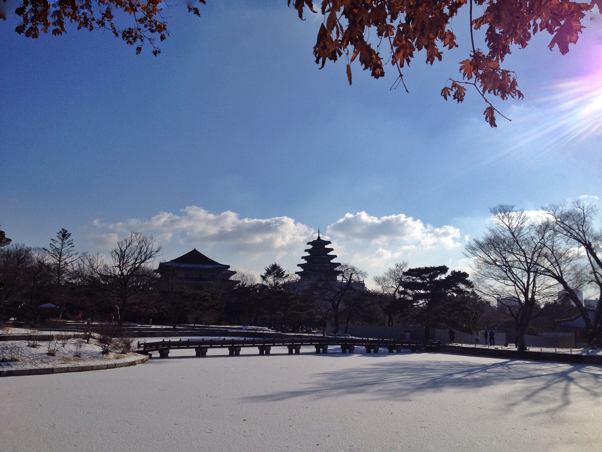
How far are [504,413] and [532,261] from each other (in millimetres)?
22184

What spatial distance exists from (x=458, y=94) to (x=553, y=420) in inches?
230

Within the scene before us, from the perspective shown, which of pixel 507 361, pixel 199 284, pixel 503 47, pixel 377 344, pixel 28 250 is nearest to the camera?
pixel 503 47

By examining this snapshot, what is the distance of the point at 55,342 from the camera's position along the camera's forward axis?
13445mm

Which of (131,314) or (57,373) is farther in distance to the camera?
(131,314)

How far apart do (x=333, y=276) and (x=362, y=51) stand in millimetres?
61580

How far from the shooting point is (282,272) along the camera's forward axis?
198ft

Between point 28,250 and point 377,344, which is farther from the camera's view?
point 28,250

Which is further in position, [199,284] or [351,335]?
[199,284]

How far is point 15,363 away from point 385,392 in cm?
962

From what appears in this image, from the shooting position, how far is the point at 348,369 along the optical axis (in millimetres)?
15477

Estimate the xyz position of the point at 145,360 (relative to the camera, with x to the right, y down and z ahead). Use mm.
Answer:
(-5884, 5090, 15992)

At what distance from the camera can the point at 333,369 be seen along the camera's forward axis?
49.6 ft

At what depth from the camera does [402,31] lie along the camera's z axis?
4.36 m

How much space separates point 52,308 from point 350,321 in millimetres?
34439

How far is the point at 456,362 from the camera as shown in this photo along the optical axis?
20.4 m

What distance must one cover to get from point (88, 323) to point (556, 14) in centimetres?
1638

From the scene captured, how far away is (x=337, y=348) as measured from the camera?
28.6m

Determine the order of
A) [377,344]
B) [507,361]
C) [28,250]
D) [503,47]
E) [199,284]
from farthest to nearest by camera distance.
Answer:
1. [199,284]
2. [28,250]
3. [377,344]
4. [507,361]
5. [503,47]

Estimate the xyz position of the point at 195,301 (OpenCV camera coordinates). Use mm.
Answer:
(-9943, 7107, 39875)

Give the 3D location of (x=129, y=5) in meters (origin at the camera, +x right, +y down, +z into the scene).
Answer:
(-2.51, -3.23, 6.20)

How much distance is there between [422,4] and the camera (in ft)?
14.6

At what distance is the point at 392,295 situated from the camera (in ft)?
154
